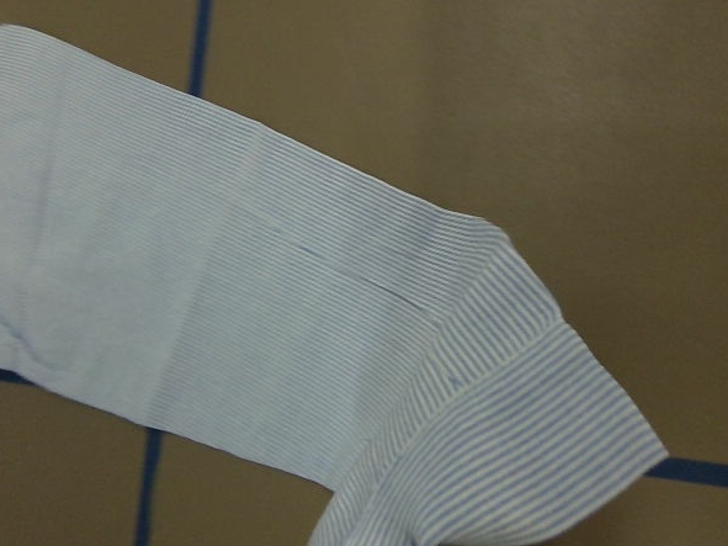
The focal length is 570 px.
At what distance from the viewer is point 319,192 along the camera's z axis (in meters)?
0.30

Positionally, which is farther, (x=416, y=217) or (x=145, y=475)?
(x=145, y=475)

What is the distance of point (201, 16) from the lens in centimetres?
33.2

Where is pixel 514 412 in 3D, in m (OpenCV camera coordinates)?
(0.048, 0.045, 0.183)

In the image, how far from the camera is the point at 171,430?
1.001 feet

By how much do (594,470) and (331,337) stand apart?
0.492 ft

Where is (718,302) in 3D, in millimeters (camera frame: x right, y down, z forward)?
(157, 13, 250)

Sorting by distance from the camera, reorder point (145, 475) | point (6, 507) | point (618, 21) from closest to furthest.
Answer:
point (618, 21) → point (145, 475) → point (6, 507)

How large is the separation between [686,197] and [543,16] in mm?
113

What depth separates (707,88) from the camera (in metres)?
0.26

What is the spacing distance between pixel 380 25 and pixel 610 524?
0.882 ft

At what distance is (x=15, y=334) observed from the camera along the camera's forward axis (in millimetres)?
336

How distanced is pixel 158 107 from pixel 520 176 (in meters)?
0.21

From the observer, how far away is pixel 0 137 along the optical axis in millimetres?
360

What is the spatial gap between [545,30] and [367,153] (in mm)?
107

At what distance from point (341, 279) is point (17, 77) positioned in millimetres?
252

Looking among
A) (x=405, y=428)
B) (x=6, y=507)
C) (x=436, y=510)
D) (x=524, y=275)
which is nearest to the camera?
(x=436, y=510)

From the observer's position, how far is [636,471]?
165 mm

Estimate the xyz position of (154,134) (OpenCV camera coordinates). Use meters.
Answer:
(-0.121, -0.080, 0.330)

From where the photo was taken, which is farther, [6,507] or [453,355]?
[6,507]

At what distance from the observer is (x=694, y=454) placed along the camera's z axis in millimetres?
246

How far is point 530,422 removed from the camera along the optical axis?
0.18 metres
